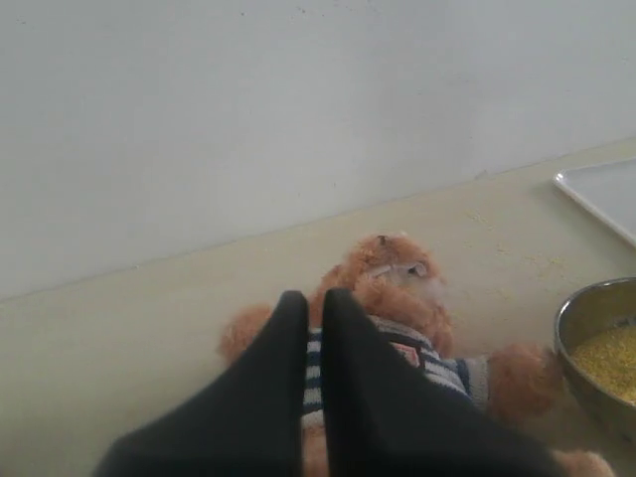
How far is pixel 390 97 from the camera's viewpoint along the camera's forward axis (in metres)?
0.647

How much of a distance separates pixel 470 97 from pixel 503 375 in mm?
453

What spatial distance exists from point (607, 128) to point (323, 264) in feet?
1.564

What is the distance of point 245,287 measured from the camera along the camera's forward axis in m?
0.580

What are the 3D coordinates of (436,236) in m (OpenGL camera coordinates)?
(0.148, -0.024, -0.599)

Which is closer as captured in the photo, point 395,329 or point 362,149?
point 395,329

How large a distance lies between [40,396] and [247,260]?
268 millimetres

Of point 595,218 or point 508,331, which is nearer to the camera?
point 508,331

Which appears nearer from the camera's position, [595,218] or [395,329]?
[395,329]

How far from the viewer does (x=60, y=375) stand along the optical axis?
0.497 m

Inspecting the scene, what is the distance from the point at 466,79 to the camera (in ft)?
2.145

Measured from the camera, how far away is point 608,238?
1.707 ft

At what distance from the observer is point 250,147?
2.118 feet

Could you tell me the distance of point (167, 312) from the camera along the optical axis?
567 millimetres

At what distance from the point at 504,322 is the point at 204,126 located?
0.418m

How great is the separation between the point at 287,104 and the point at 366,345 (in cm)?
56.4

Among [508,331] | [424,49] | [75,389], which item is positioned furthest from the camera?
[424,49]

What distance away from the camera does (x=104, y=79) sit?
0.583m

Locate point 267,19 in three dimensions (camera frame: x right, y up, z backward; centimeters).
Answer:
(-5.7, 23.2, -57.9)

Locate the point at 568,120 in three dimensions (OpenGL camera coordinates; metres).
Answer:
(0.362, 0.137, -0.707)

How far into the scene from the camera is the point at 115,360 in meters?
0.501

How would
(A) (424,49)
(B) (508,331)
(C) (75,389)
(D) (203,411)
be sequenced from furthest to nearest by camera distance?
(A) (424,49) → (C) (75,389) → (B) (508,331) → (D) (203,411)

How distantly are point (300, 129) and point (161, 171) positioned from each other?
0.190m
